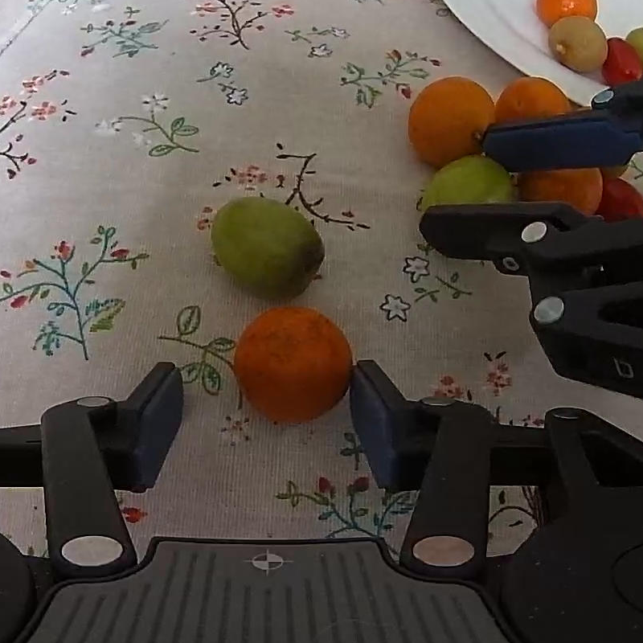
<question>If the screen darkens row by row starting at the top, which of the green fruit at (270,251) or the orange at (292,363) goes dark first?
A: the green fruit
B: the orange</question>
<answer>A</answer>
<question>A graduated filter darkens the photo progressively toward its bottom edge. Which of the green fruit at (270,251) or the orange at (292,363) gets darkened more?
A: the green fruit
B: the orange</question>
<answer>B</answer>
